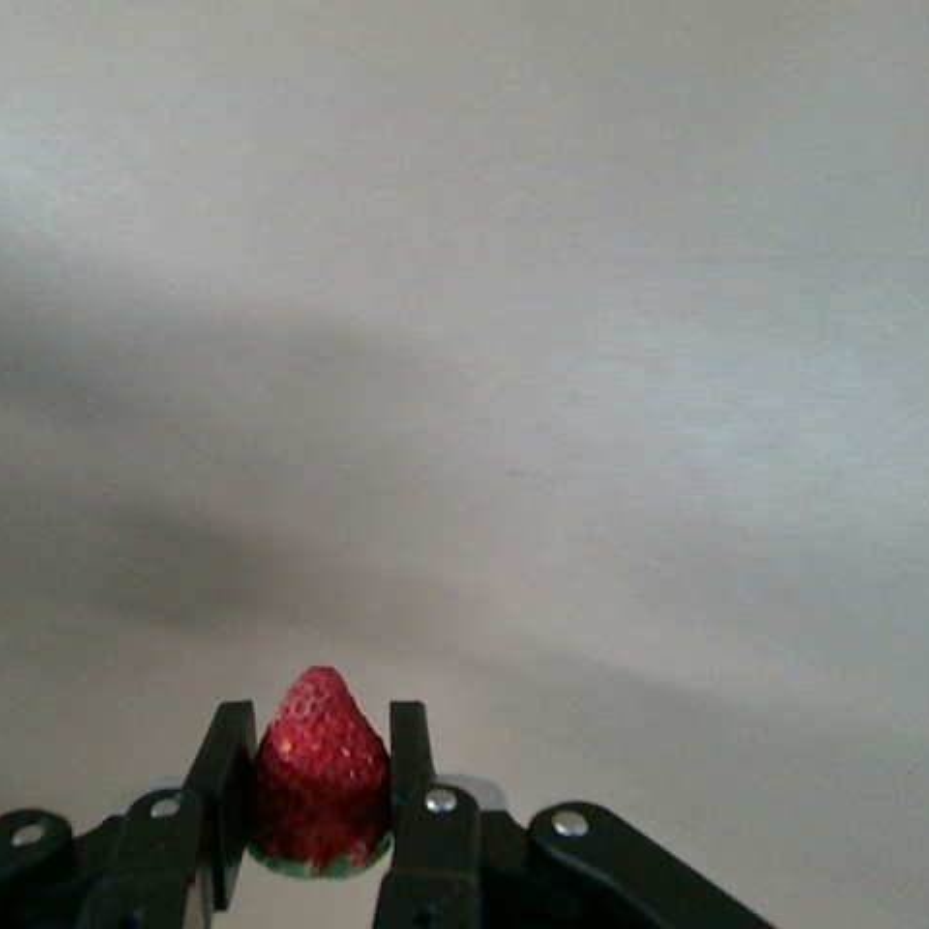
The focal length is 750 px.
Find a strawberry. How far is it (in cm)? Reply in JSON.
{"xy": [320, 804], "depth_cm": 13.6}
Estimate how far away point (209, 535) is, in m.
0.256
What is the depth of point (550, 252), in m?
0.233
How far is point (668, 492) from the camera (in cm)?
24.0
